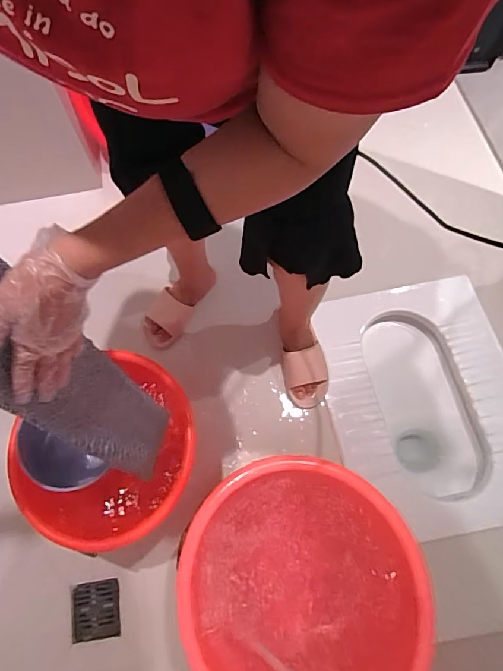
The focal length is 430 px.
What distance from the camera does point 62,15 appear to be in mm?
171

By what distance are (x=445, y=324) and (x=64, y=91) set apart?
1120 mm

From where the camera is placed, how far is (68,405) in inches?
18.86

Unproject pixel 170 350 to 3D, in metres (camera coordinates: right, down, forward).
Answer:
(-0.209, 0.031, 1.086)

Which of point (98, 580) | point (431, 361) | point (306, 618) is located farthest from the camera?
point (431, 361)

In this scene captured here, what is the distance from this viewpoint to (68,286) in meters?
0.336

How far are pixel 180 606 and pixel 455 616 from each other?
0.562 meters

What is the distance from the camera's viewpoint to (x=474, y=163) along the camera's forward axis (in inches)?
52.14

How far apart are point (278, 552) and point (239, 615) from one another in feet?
0.347

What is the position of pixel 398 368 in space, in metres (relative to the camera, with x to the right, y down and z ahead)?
(0.366, 0.073, 1.148)

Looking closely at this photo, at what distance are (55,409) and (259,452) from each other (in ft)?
2.059

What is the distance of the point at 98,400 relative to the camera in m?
0.525

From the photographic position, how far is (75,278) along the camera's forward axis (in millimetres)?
333

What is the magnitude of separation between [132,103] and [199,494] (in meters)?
0.909

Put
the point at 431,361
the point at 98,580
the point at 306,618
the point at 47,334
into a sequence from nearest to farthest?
the point at 47,334 < the point at 306,618 < the point at 98,580 < the point at 431,361

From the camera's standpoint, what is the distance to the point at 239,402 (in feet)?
3.440

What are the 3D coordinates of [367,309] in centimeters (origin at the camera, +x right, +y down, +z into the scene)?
(29.4, -7.7, 114.9)

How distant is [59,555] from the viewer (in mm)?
979

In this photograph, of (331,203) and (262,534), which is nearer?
(331,203)

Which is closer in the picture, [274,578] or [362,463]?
[274,578]

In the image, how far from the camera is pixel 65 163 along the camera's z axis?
113.3 cm

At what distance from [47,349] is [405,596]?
2.140 ft

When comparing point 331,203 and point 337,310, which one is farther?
point 337,310
